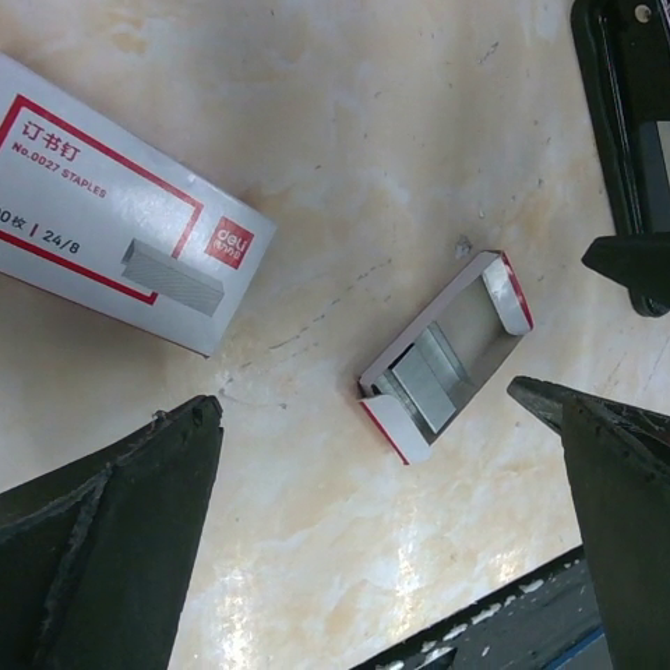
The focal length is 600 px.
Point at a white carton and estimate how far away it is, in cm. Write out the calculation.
Pixel: (56, 201)
Edge pixels: (54, 292), (139, 142)
Size in the image = √((139 − 54)² + (292 − 142)²) = 172 px
Real size ≈ 3.7 cm
Distance = focal length × real size / size in the image = 600 × 3.7 / 172 = 12.9 cm
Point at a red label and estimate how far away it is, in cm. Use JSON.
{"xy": [229, 243], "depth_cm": 14.9}
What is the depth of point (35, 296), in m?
0.135
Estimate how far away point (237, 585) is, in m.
0.191
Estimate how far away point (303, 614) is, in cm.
21.3
